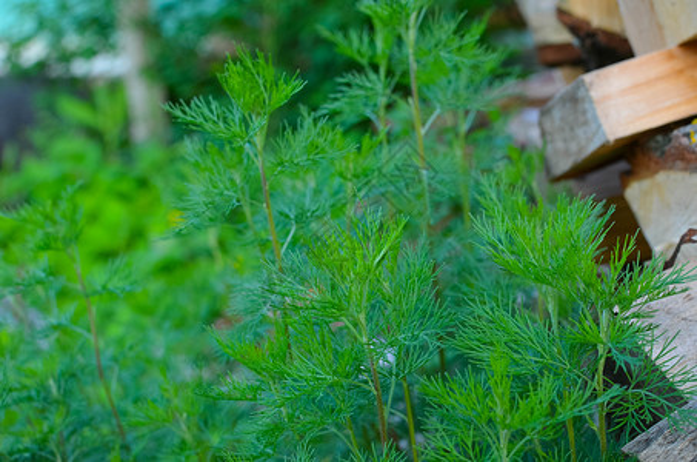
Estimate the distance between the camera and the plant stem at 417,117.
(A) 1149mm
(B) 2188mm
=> (A)
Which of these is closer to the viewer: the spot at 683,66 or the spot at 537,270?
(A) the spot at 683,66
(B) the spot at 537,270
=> (B)
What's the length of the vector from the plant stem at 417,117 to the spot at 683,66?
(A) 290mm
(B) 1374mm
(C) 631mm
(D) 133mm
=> (A)
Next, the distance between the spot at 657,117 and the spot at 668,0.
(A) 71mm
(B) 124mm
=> (B)
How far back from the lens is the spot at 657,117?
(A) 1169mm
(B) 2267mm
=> (A)
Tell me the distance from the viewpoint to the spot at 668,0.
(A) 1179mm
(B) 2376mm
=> (A)
